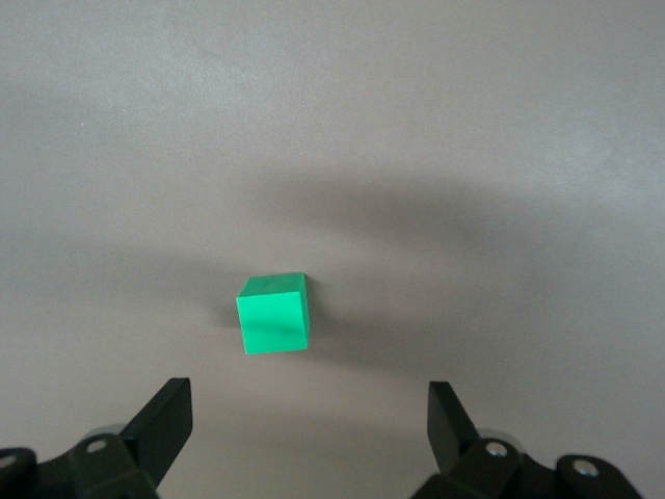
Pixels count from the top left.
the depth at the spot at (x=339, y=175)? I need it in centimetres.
22.9 cm
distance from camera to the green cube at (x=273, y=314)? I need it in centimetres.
20.6 cm
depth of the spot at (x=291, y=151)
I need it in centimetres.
22.7 cm
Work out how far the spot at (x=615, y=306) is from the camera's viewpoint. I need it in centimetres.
24.7 cm
